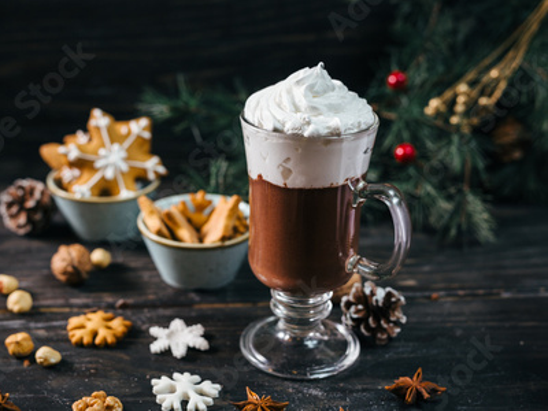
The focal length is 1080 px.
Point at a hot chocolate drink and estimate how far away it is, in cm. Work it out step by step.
Pixel: (310, 218)
Edges: (304, 377), (315, 67)
Size in pixels = sqrt((315 - 304)**2 + (377 - 67)**2) = 310 px
True size ~ 16.7 cm
Depth = focal length * true size / size in pixels = 1080 * 16.7 / 310 = 58.2 cm
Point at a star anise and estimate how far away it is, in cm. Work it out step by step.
Pixel: (414, 388)
Edges: (385, 388), (444, 388)
Size in pixels = 444 - 385 = 59 px
True size ~ 3.1 cm
Depth = focal length * true size / size in pixels = 1080 * 3.1 / 59 = 56.7 cm
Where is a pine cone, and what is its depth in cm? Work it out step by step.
Pixel: (374, 311)
Edges: (344, 296), (400, 325)
Size in pixels = sqrt((400 - 344)**2 + (325 - 296)**2) = 63 px
True size ~ 3.6 cm
Depth = focal length * true size / size in pixels = 1080 * 3.6 / 63 = 61.7 cm
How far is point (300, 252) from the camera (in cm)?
58.5
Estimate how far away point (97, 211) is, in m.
0.73
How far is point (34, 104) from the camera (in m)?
0.86
